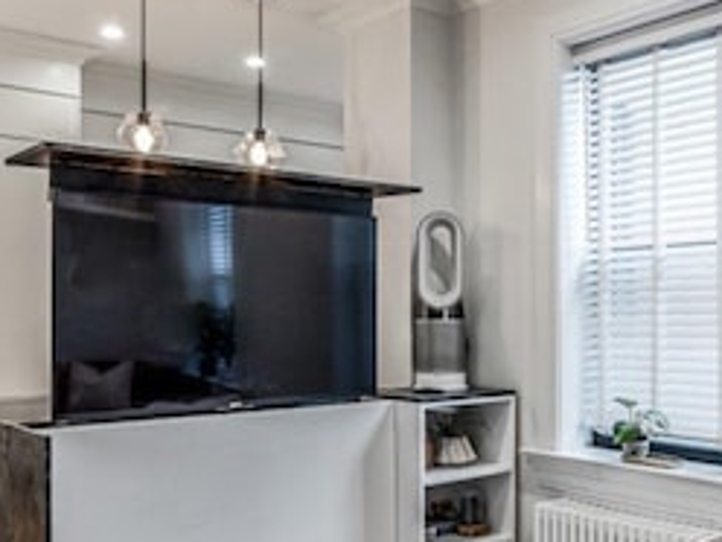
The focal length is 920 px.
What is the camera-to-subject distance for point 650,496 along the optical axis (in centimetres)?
326

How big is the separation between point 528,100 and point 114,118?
2.97 m

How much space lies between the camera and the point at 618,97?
11.8 feet

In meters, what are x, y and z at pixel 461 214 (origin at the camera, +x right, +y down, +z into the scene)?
(0.46, -0.25, 4.14)

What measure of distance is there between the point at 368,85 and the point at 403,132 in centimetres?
39

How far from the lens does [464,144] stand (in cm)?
415

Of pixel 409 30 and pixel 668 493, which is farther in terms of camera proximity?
pixel 409 30

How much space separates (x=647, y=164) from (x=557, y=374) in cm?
90

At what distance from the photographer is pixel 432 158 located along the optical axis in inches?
161

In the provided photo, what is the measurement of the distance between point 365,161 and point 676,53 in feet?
5.00

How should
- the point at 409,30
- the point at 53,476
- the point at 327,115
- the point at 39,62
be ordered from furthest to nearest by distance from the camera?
1. the point at 327,115
2. the point at 39,62
3. the point at 409,30
4. the point at 53,476

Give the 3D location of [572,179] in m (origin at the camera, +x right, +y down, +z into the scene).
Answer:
(0.86, -0.37, 3.70)

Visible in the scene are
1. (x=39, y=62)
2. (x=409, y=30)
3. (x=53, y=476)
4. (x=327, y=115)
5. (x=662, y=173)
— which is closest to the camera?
(x=53, y=476)

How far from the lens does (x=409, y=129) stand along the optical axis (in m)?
4.07

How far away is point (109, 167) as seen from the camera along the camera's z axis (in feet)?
10.3

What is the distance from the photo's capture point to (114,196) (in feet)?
10.4

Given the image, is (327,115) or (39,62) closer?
(39,62)

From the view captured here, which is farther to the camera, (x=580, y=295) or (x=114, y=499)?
(x=580, y=295)

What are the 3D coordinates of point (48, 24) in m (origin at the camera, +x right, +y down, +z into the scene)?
(-1.53, -1.21, 4.89)

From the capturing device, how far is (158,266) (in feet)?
10.7

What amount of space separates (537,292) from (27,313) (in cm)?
277

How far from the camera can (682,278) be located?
3330mm

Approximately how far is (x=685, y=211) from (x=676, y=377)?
62 cm
